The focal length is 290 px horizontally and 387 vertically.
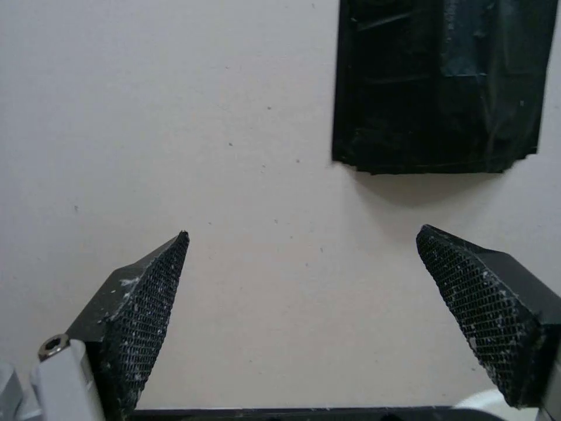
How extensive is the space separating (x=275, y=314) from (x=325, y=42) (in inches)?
13.40

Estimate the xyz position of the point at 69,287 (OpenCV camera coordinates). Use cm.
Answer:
(-36.9, 9.7, 49.4)

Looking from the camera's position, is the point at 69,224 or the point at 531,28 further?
the point at 69,224

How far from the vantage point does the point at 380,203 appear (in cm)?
46.1

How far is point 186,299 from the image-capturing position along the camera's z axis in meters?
0.495

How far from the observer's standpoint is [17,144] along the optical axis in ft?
1.476

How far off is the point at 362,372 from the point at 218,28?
19.56 inches

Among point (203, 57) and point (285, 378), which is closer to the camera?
point (203, 57)

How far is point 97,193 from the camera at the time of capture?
46.3 cm

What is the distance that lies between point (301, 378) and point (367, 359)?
0.402ft

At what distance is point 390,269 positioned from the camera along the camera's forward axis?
1.582ft

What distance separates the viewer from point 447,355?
0.510m

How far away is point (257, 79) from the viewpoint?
430 millimetres

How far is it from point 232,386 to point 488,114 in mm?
529

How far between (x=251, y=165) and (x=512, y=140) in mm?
396

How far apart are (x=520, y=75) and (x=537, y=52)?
37 mm

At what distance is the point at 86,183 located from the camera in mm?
460

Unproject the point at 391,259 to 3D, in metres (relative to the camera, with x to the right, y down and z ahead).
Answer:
(0.188, 0.058, 0.479)

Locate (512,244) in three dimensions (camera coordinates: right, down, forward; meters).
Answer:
(0.387, 0.039, 0.470)

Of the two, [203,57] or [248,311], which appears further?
[248,311]

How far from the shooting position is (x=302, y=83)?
430 millimetres
